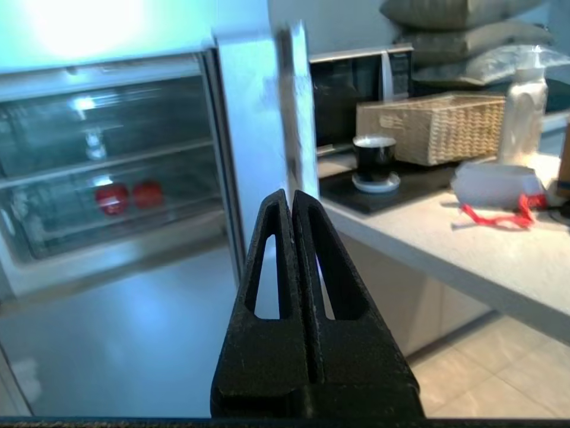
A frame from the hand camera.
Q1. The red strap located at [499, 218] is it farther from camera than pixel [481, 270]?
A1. Yep

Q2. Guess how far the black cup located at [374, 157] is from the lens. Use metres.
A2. Roughly 0.855m from the viewpoint.

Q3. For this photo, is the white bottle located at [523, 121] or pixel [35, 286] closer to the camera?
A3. pixel [35, 286]

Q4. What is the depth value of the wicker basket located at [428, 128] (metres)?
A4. It's 0.936m away.

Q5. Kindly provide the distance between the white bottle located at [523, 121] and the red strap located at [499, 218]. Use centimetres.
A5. Around 35.2cm, point to point.

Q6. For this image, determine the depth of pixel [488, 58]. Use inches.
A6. 55.0in or so.

